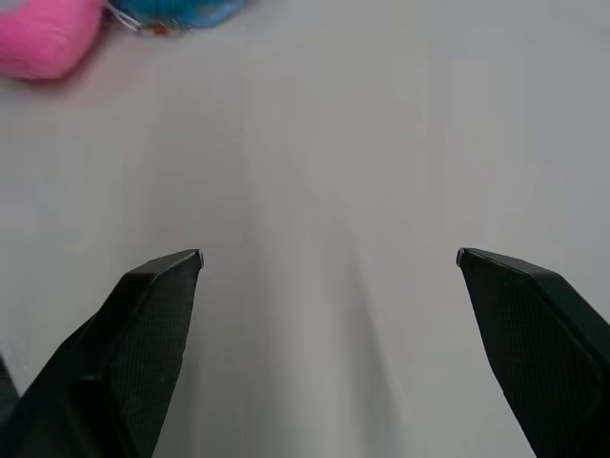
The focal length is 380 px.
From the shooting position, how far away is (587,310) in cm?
6.5

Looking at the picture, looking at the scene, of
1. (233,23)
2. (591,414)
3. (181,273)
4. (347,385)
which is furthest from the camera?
(233,23)

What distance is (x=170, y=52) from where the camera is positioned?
0.255m

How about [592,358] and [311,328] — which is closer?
[592,358]

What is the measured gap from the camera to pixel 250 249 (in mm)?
185

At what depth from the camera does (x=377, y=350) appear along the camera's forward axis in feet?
0.533

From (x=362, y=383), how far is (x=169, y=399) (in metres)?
0.100

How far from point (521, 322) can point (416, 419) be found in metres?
0.092

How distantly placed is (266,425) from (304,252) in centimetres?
7.7

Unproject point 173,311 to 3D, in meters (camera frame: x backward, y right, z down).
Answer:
(-0.080, -0.027, 0.018)

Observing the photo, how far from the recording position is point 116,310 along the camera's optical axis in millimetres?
64

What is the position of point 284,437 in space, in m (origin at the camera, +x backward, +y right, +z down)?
(-0.147, -0.006, 0.082)

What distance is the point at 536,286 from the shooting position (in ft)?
0.234

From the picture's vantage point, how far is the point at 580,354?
59 millimetres

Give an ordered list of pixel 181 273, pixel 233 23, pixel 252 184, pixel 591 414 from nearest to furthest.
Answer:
pixel 591 414 < pixel 181 273 < pixel 252 184 < pixel 233 23

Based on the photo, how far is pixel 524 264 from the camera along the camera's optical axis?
0.081m

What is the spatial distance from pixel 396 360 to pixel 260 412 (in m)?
0.060

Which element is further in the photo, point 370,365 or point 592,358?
point 370,365

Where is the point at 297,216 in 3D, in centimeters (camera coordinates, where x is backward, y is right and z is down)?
(-19.5, -0.1, -0.6)

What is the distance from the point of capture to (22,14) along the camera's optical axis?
0.639ft

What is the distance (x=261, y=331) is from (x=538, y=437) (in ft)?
0.377

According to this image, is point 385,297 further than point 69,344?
Yes

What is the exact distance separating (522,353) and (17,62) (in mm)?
257
